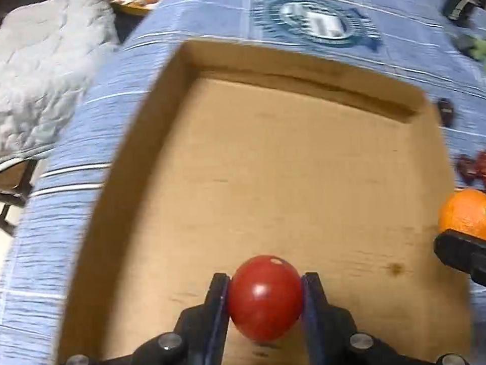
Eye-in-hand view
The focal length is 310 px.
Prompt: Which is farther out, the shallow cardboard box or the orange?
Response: Comparing the orange and the shallow cardboard box, the more distant object is the shallow cardboard box.

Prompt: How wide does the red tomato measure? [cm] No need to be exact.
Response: To grasp the red tomato, the gripper must open about 3 cm.

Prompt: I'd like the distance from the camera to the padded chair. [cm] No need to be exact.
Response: In this image, the depth of the padded chair is roughly 44 cm.

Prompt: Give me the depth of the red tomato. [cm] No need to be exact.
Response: The picture puts the red tomato at a depth of 10 cm.

